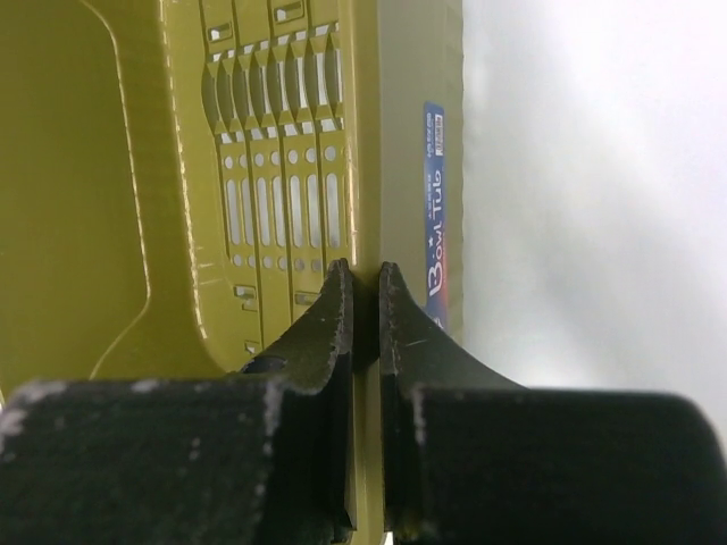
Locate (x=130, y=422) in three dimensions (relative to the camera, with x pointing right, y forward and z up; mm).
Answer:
(-19, 35, -15)

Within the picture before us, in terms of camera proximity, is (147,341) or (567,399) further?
(147,341)

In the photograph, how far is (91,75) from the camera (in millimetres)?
315

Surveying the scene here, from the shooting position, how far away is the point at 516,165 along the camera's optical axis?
0.324m

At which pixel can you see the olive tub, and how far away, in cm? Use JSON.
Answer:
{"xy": [115, 170], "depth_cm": 33.2}

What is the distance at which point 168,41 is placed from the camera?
35.1cm

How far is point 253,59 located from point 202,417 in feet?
1.054

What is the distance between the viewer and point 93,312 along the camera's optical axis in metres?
0.315

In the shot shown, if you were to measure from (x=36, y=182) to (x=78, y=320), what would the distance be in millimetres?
94

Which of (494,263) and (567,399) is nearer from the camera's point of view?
(567,399)

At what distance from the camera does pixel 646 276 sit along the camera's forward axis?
29.4 cm

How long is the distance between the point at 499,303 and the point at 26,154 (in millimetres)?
321

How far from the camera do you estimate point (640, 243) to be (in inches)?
11.56

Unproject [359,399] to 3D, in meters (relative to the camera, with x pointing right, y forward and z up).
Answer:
(-0.004, 0.130, -0.048)

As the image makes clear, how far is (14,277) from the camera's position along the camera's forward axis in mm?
271

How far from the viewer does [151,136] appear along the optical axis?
35.2 centimetres

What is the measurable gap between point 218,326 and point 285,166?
5.56 inches
